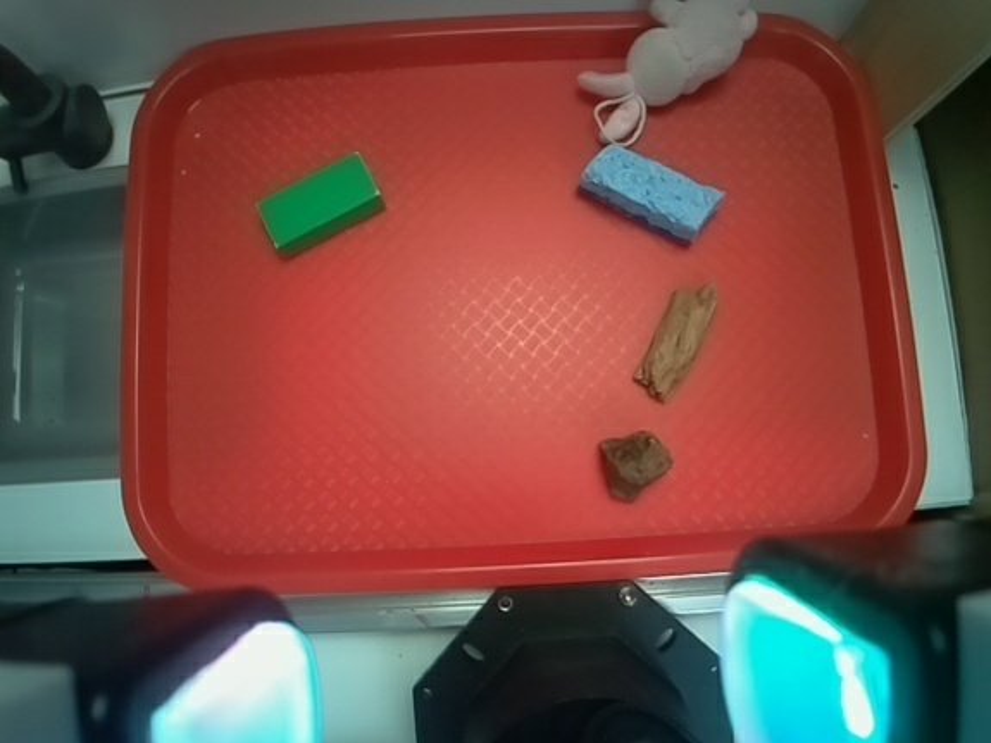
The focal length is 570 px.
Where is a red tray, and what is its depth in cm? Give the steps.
Location: (517, 535)
Edge pixels: (125, 321), (901, 281)
Size in the image = √((901 − 125)² + (321 − 281)²) = 777 px
Physical size ≈ 41.3 cm
Distance = focal length × physical size ÷ size in the image = 570 × 41.3 ÷ 777 = 30.3 cm
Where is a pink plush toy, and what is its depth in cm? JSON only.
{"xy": [676, 52], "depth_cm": 28.5}
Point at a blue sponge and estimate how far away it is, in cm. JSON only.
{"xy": [650, 190], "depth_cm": 28.9}
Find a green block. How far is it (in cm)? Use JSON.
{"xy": [321, 200], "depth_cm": 29.5}
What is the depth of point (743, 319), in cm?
30.4
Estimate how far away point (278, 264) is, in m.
0.300
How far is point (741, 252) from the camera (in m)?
0.307
